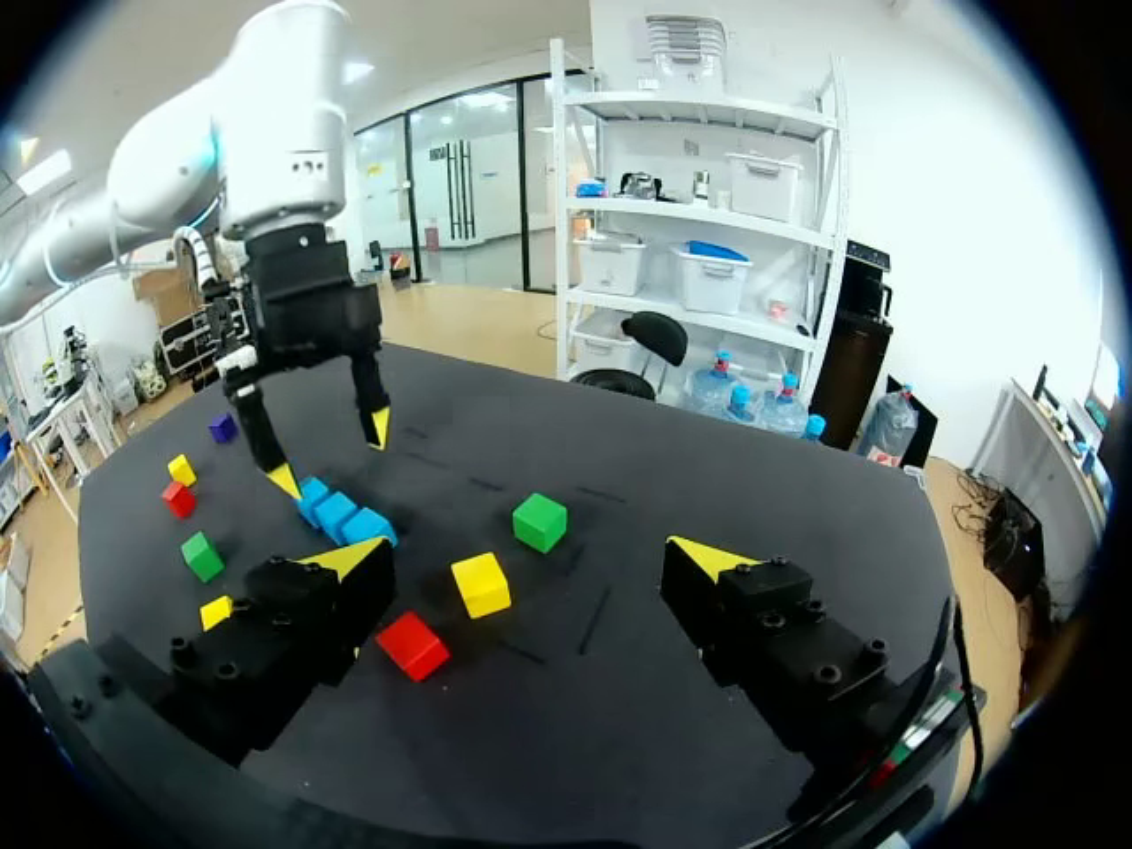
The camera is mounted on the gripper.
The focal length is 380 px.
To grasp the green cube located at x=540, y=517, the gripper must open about thirty-nine millimetres.
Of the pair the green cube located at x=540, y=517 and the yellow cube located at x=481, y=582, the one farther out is the green cube.
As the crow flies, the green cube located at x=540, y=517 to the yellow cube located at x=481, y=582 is sixty-nine millimetres.
